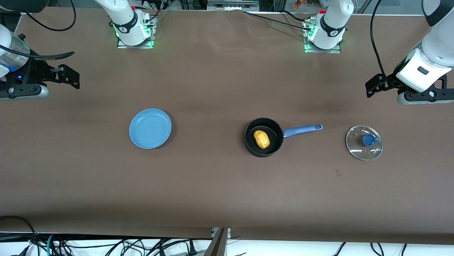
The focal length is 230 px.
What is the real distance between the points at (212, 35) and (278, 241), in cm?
106.2
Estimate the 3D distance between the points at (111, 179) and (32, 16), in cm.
108.4
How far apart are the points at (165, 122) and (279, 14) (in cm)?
88.8
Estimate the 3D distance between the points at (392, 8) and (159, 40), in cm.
244.1
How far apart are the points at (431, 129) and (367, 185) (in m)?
0.44
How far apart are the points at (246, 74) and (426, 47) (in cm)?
80.1
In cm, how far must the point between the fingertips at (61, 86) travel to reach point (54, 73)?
10.3
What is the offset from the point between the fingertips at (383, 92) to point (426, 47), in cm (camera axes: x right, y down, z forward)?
-6.1, -6.0, -21.9
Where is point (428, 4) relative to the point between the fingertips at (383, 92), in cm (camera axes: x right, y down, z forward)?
-6.9, -14.0, -23.4
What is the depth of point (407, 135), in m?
1.10
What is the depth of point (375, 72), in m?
1.21
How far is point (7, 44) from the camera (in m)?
0.46
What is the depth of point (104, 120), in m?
1.12
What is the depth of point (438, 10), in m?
0.44
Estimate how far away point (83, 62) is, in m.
1.22
